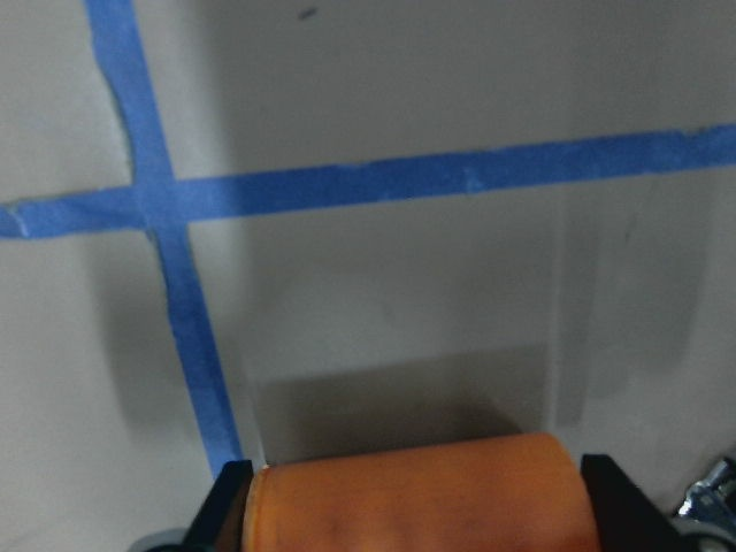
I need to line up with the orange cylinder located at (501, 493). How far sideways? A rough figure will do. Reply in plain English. Taken left-right from the claw, the orange cylinder located at (501, 493) is located 2cm to the right.
